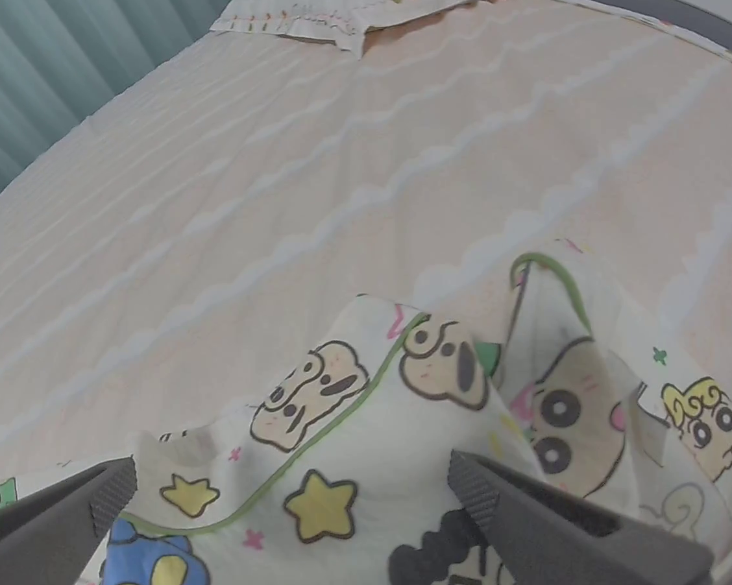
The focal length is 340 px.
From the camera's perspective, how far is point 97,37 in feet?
2.685

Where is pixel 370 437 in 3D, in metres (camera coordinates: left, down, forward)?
(-0.003, 0.044, 0.098)

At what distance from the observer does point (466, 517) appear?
0.076 metres

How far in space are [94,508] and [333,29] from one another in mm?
493

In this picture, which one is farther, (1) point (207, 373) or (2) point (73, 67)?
(2) point (73, 67)

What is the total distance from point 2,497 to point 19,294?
0.846ft

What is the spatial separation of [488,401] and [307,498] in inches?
2.32

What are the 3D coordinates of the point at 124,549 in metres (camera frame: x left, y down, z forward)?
(0.065, 0.076, 0.065)

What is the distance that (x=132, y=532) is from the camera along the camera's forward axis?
0.232 ft

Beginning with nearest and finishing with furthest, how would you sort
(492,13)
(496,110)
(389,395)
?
1. (389,395)
2. (496,110)
3. (492,13)

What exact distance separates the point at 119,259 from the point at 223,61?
1.642 feet

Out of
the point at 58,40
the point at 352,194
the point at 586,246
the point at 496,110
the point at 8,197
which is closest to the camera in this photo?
the point at 586,246

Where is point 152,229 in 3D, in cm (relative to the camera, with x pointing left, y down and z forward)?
(17.8, -5.5, 24.3)

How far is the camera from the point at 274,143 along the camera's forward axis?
0.881 ft

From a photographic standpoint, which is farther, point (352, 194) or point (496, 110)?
point (496, 110)

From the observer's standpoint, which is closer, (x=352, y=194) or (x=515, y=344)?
(x=515, y=344)

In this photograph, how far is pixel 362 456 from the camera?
0.095 metres

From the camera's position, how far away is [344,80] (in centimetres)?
31.2

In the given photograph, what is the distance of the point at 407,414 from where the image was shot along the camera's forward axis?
0.322 feet

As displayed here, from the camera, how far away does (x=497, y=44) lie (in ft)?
0.969

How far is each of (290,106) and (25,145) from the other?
4.893ft

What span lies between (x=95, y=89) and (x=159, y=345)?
4.854 ft

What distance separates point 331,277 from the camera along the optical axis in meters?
0.175
